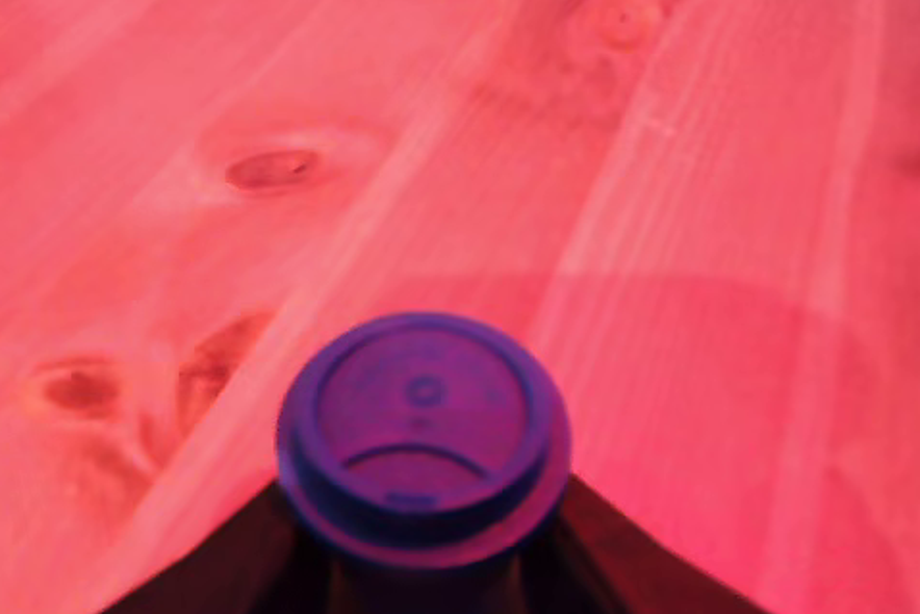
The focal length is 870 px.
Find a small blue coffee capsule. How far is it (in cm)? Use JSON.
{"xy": [424, 434], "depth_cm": 10.0}
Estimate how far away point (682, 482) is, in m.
0.142
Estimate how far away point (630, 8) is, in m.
0.242
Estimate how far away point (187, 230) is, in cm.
18.8
